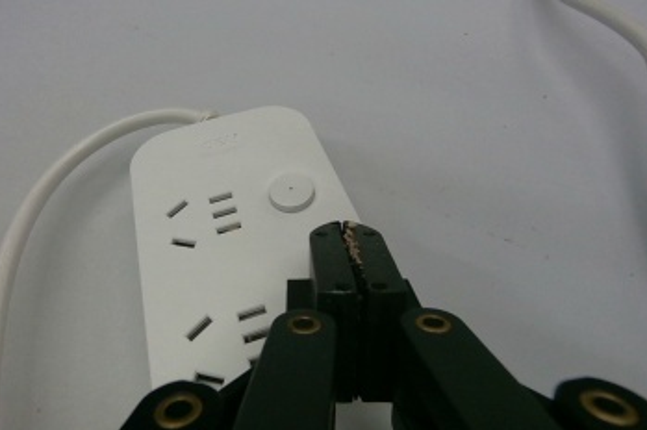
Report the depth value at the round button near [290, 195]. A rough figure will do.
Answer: The camera is 0.13 metres from the round button near [290, 195].
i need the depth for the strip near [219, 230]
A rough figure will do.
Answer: 0.13 metres or so.
